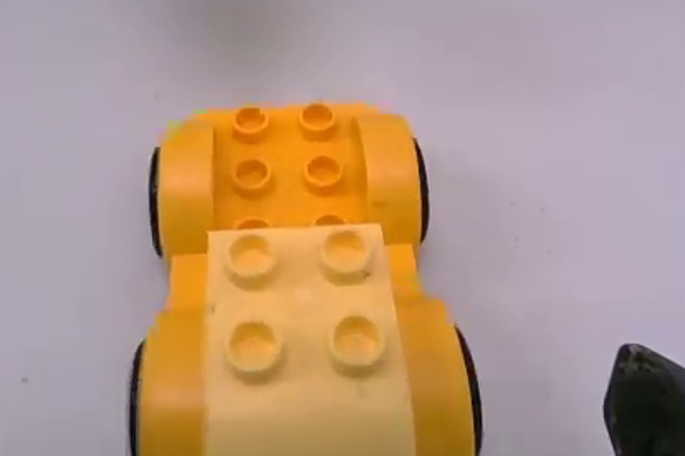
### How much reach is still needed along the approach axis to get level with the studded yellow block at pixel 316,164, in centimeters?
6.0 centimeters.

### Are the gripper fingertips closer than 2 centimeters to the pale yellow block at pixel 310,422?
Yes.

